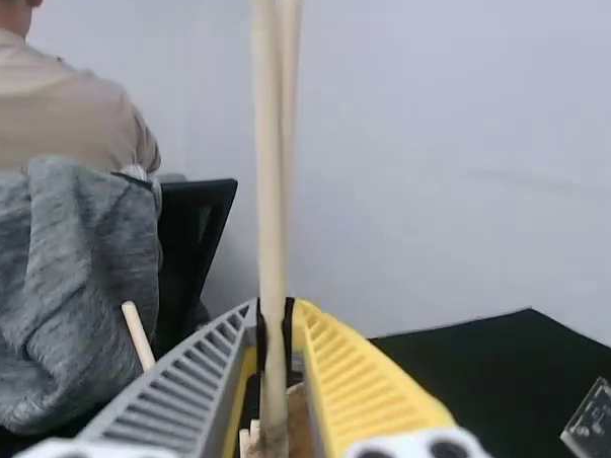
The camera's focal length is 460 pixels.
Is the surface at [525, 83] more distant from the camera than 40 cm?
yes
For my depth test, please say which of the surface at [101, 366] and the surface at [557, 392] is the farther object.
the surface at [557, 392]
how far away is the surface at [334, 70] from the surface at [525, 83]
approximately 58.4 cm
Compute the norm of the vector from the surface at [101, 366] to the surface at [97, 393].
approximately 2.4 cm
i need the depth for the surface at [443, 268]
approximately 101.4 cm
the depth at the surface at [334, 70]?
approximately 129.2 cm
